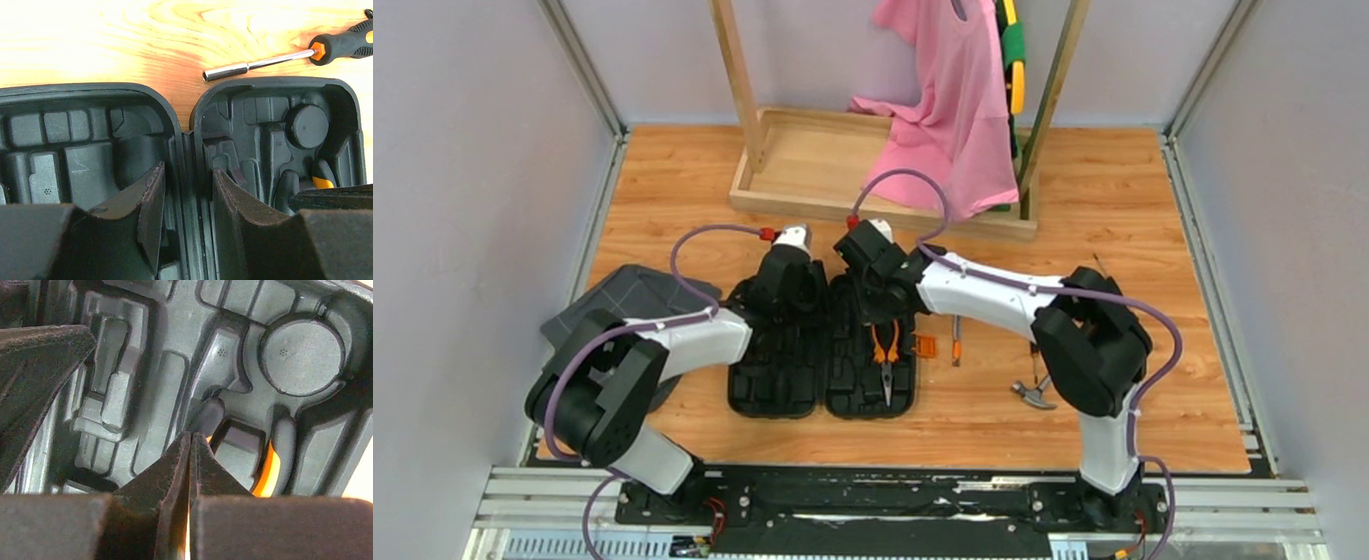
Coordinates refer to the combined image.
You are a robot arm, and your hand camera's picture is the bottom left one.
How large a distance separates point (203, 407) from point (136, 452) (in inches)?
2.27

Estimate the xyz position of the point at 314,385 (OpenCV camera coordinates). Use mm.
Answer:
(57, -15, 138)

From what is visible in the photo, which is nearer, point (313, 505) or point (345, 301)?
point (313, 505)

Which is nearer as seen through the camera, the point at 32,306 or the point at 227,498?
the point at 227,498

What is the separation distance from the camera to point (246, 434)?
15.6 centimetres

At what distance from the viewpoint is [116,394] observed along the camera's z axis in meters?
0.154

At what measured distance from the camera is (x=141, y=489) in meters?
0.086

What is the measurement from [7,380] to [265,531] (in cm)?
10.6

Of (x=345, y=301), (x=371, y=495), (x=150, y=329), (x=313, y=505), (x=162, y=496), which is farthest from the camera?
(x=371, y=495)

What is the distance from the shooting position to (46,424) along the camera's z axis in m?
0.156

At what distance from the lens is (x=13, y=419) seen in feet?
0.405

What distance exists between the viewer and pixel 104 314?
0.469 feet

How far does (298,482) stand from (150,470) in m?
0.081

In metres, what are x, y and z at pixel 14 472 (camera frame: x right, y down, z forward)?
(-0.063, 0.019, 0.124)

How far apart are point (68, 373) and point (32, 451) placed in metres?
0.051

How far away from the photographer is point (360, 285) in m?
0.110

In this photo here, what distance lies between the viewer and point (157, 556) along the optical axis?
0.191 ft
